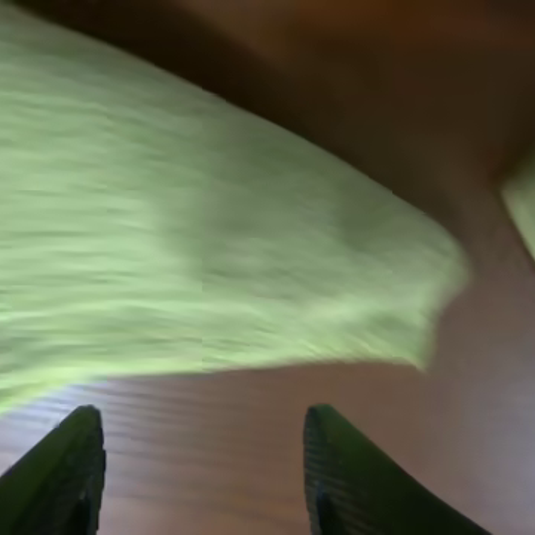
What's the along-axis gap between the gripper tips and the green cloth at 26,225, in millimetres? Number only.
64
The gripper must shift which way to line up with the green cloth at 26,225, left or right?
left
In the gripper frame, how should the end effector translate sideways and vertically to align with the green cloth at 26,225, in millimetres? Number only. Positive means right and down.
[-52, -22]
